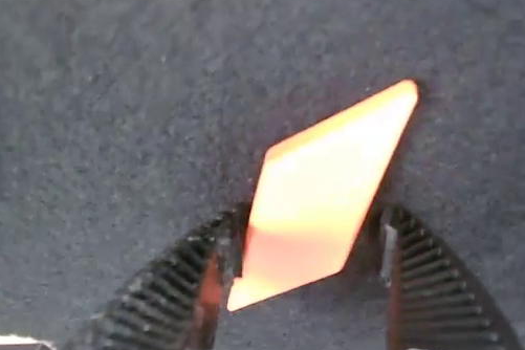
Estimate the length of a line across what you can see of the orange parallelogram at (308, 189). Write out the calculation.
True size ~ 2.7 cm
Endpoints: (261, 168), (366, 215)
Size in the image = sqrt((366 - 261)**2 + (215 - 168)**2) = 115 px
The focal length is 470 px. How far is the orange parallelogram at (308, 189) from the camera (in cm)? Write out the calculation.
Distance = focal length * true size / size in the image = 470 * 2.7 / 115 = 11.0 cm
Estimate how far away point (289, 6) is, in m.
0.094
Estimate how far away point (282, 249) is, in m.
0.119
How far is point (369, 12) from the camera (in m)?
0.093
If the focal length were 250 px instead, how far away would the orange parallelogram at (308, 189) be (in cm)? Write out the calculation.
Distance = focal length * true size / size in the image = 250 * 2.7 / 115 = 5.9 cm
